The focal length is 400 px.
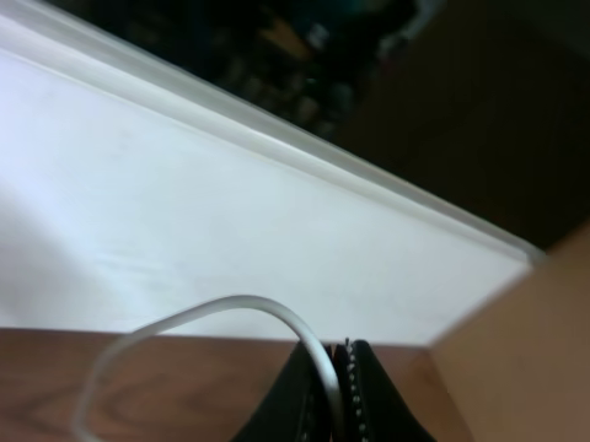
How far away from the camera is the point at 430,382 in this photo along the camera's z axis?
962 mm

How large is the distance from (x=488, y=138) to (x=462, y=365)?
23.18 inches

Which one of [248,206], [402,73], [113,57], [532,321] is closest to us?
[113,57]

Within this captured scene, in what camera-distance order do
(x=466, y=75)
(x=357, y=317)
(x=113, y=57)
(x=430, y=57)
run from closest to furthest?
(x=113, y=57) → (x=357, y=317) → (x=466, y=75) → (x=430, y=57)

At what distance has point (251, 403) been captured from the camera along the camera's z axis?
0.634 meters

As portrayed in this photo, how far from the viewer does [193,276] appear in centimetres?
54.4

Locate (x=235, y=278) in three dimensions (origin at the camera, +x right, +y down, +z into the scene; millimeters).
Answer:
(-83, 81, 574)

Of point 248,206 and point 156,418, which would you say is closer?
point 248,206

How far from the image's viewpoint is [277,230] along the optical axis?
52.7cm

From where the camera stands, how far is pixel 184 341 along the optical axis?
0.643m

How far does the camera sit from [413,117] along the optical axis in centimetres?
121.3

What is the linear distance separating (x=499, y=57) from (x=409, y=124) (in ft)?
1.012

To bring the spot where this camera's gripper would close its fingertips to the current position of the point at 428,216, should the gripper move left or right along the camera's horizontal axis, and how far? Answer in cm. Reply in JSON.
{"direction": "right", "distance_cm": 20.3}

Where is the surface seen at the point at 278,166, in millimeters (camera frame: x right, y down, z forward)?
(-17, -61, 451)

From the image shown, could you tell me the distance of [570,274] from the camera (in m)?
0.812

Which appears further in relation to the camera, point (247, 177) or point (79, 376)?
point (79, 376)

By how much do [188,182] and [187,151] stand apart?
4.0 cm

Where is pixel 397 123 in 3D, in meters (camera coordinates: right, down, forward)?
(0.332, -0.316, 1.265)

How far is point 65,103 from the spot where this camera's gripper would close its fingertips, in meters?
0.336

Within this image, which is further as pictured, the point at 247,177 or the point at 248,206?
the point at 248,206

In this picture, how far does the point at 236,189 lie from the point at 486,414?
0.836 meters

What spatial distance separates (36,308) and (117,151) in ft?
0.831

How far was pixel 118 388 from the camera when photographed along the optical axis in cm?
53.6

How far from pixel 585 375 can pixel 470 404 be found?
0.903ft

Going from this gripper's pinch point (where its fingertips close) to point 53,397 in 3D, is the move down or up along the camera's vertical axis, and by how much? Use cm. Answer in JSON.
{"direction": "down", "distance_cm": 17.2}

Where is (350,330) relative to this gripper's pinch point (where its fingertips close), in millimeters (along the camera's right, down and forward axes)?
(110, 197, 736)

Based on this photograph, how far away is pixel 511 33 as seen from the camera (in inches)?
39.87
